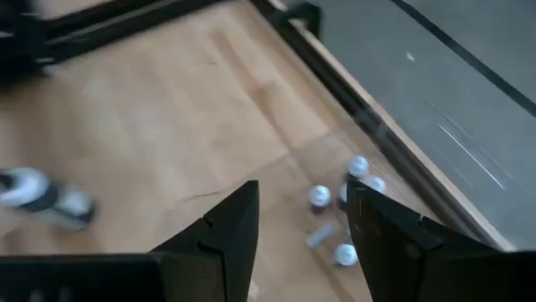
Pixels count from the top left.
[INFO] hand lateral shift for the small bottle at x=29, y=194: 21 centimetres to the left.
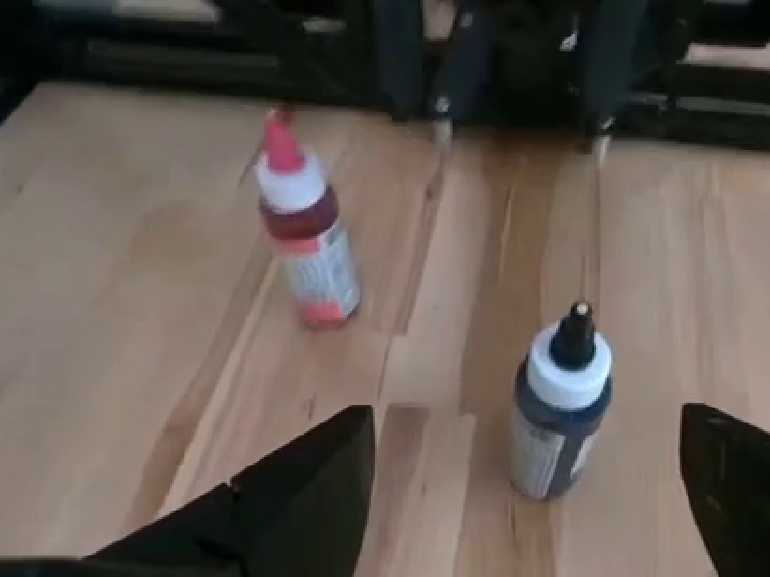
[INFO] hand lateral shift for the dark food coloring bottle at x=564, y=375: 2 centimetres to the right.
